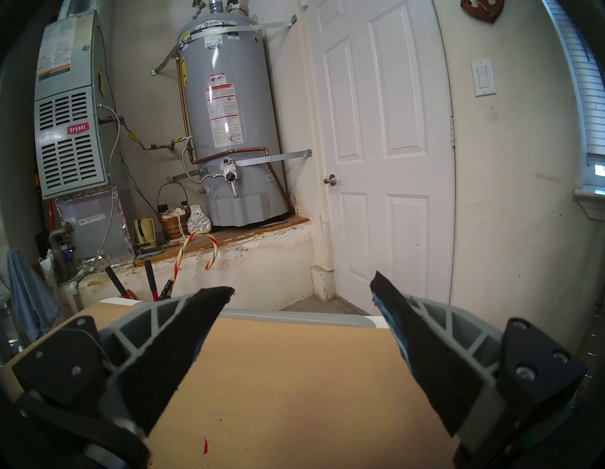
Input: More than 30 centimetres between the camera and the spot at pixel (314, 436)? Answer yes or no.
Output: no
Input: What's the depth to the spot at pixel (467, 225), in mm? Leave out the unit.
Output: 781
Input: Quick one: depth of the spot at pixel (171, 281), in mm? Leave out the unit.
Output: 1023
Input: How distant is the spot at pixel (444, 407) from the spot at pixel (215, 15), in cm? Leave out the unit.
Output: 196.6
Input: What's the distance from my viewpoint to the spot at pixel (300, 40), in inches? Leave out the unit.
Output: 50.2
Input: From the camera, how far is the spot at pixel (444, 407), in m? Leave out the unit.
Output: 0.063
